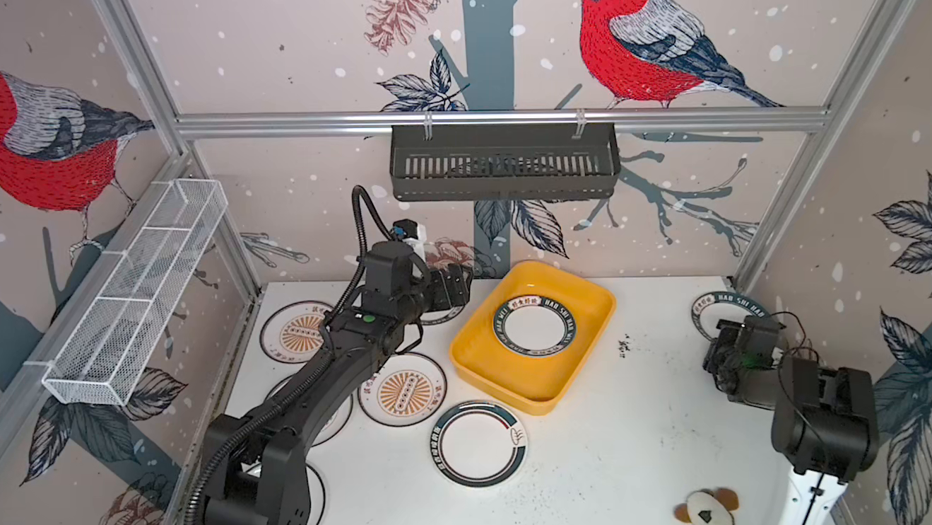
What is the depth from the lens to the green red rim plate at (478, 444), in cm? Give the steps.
Physical size ≈ 16.7 cm
Edge pixels: (478, 400), (478, 488)
Size in pixels = 488 - 400 = 88 px
Focal length ≈ 510 px
Depth = focal length × physical size / size in pixels = 510 × 16.7 / 88 = 96.8 cm
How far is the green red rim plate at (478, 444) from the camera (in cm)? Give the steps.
Physical size ≈ 18.8 cm
Edge pixels: (427, 444), (528, 444)
Size in pixels = 528 - 427 = 101 px
Depth = focal length × physical size / size in pixels = 510 × 18.8 / 101 = 94.9 cm
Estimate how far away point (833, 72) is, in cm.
89.3
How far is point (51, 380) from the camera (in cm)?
63.5
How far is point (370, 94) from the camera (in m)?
0.925
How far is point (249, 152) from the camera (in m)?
1.006
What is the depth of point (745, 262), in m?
1.205
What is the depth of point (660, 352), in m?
1.104
